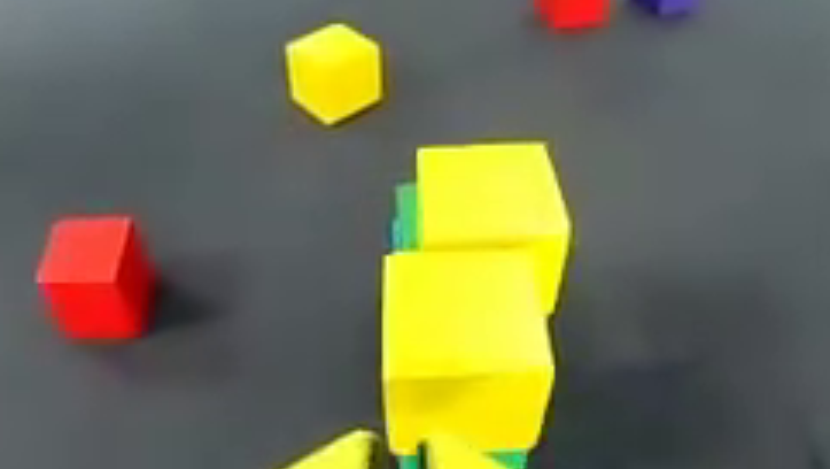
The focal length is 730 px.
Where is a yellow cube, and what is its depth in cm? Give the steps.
Position in the image: (466, 363)
Opposite edges: (384, 353), (549, 353)
Size in pixels = 549 - 384 = 165 px
True size ≈ 2.9 cm
Distance = focal length · true size / size in pixels = 730 · 2.9 / 165 = 12.8 cm
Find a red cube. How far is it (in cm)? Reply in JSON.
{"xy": [94, 270], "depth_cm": 21.8}
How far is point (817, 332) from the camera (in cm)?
23.0
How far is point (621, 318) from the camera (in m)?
0.240
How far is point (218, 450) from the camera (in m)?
0.203
